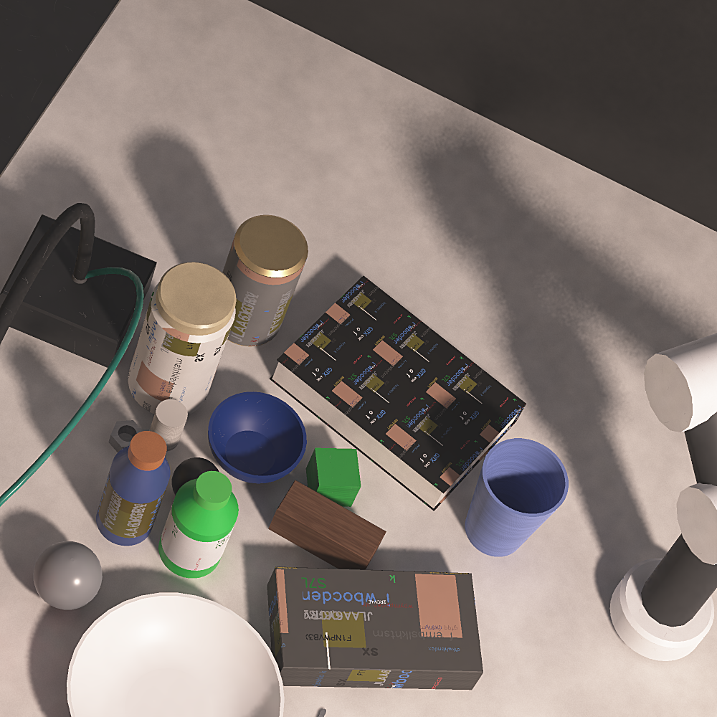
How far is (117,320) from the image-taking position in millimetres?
2124

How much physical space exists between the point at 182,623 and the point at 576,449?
426 millimetres

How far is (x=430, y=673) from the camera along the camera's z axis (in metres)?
2.027

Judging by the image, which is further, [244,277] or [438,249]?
[438,249]

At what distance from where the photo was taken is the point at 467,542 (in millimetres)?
2141

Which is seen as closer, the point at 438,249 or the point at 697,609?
the point at 697,609

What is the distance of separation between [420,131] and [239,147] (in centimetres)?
18.7

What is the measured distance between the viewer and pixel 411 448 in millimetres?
2139

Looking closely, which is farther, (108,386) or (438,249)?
(438,249)

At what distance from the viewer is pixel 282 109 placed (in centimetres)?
235.0

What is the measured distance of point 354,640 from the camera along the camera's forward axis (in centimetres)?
202.1

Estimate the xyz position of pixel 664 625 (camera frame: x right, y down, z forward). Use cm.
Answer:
(26.6, 23.2, 210.2)

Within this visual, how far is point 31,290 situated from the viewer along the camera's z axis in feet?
6.952

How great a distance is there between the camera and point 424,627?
2043 millimetres

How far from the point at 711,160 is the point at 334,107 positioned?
36.9 cm

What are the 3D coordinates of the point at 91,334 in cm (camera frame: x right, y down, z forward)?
(-23.3, -2.1, 211.3)

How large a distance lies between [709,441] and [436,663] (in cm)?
29.8
